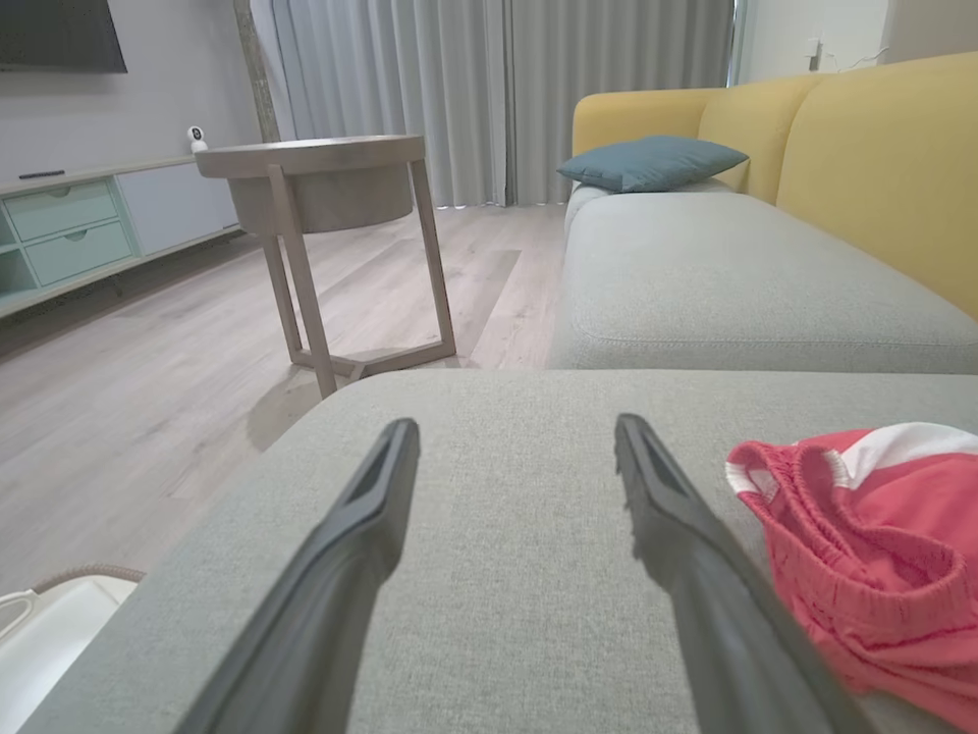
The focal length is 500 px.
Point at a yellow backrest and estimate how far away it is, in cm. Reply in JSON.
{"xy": [974, 161], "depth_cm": 69.6}
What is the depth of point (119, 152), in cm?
222.9
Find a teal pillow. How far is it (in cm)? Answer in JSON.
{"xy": [661, 161], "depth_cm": 159.7}
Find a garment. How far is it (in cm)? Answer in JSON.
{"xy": [946, 579], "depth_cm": 18.1}
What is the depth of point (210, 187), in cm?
237.4
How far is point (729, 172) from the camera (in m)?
1.785
